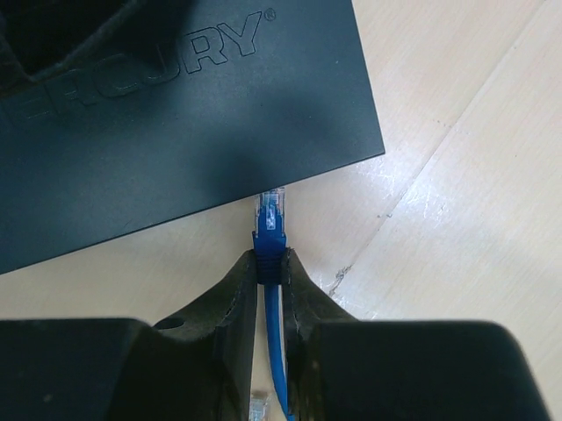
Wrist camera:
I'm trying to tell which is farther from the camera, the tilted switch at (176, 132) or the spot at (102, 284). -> The spot at (102, 284).
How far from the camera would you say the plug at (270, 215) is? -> 136 mm.
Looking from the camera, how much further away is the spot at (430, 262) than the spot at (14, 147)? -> 49 mm.
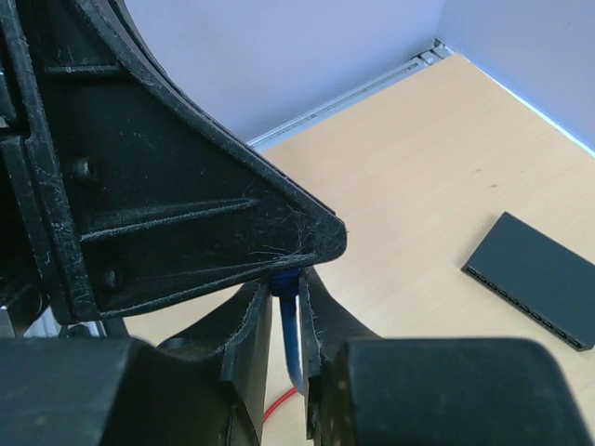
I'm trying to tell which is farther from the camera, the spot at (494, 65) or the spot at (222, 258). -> The spot at (494, 65).
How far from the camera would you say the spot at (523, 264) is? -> 455 mm.
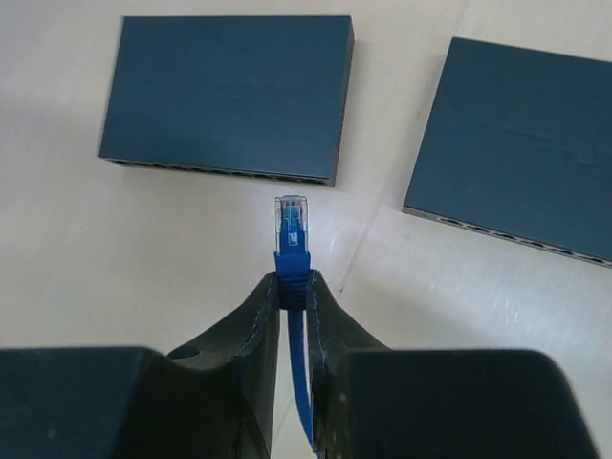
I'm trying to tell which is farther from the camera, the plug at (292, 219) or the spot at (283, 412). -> The spot at (283, 412).
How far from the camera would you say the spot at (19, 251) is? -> 286 mm.
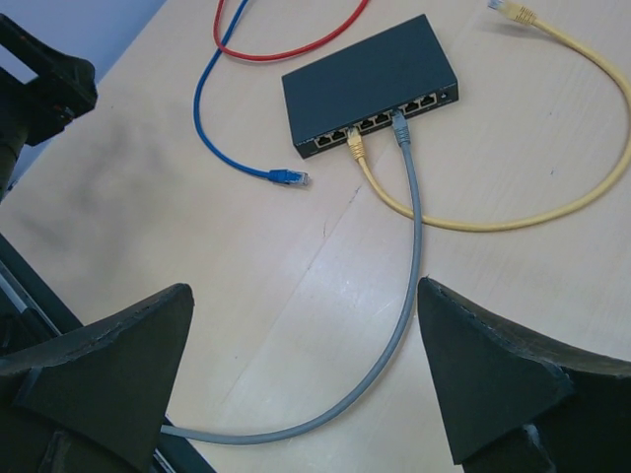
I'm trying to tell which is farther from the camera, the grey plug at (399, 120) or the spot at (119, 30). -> The spot at (119, 30).
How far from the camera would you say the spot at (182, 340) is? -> 139 mm.
